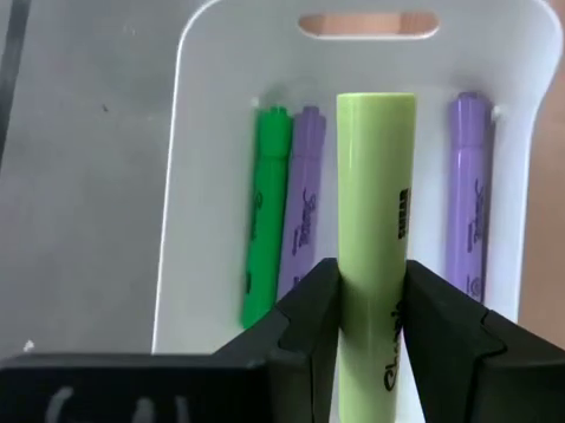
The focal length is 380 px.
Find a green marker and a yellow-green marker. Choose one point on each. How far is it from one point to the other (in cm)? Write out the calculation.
Green marker: pixel (266, 210), depth ≈ 19.0 cm
Yellow-green marker: pixel (375, 222), depth ≈ 8.0 cm
Difference across the image ≈ 4.4 cm
Depth difference = 19.0 − 8.0 = 11.0 cm
Distance = √(difference across the image² + depth difference²) = √(4.4² + 11.0²) = 11.8 cm
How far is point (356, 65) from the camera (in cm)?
17.8
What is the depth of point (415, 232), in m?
0.199
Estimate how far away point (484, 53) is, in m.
0.155
